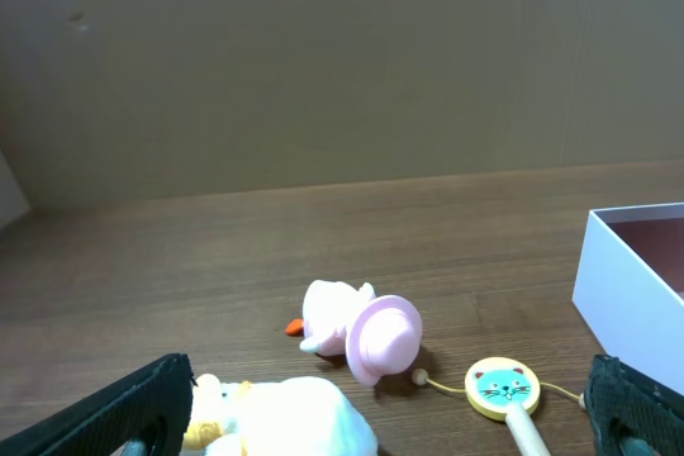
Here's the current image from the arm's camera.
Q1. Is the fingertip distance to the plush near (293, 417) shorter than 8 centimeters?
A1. no

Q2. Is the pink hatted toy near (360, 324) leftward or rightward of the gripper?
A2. left

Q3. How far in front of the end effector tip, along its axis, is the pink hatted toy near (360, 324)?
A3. around 15.2 centimeters

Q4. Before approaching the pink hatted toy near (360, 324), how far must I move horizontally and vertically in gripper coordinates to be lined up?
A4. left 2.1 centimeters; down 11.0 centimeters

